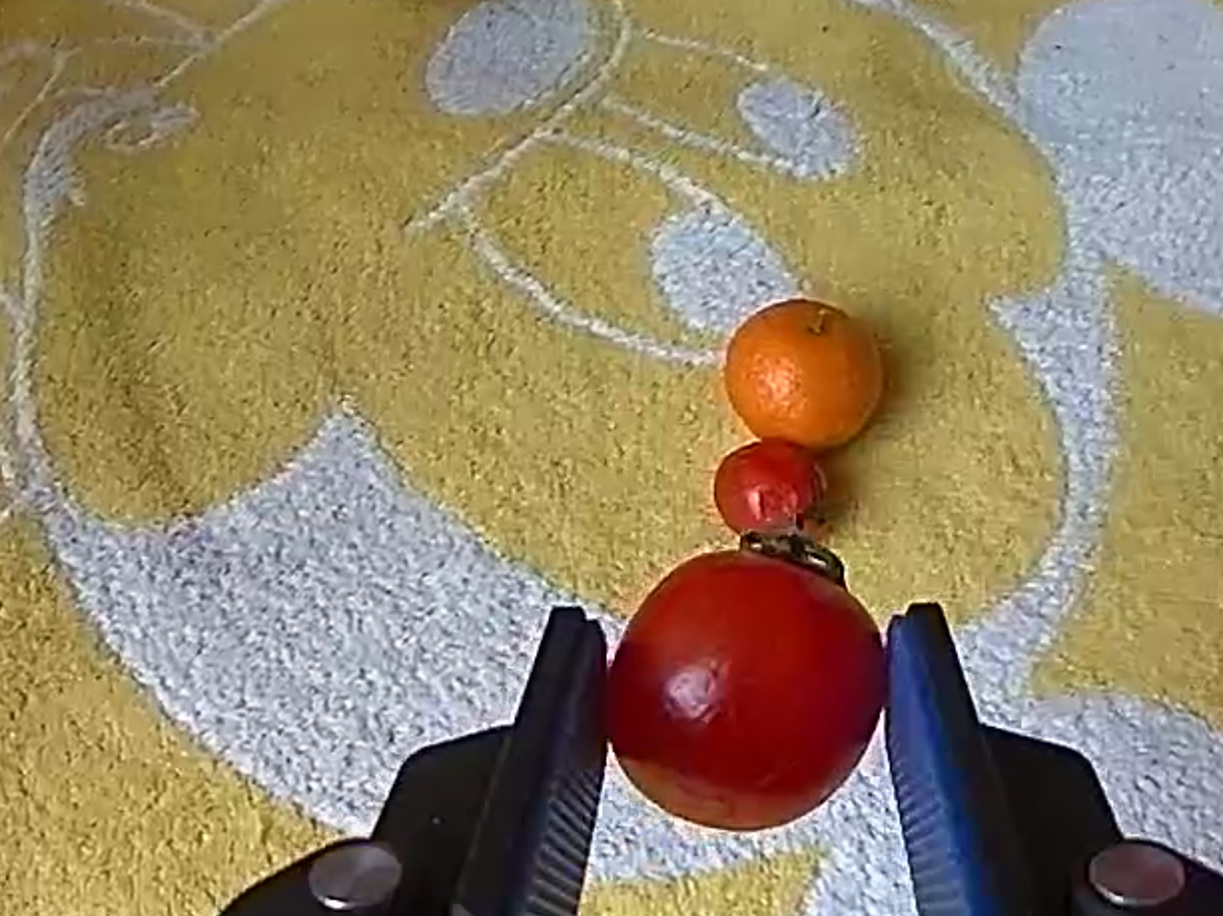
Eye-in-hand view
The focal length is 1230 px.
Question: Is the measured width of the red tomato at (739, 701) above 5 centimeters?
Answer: no

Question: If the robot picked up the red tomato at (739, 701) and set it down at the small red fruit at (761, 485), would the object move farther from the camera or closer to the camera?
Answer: farther

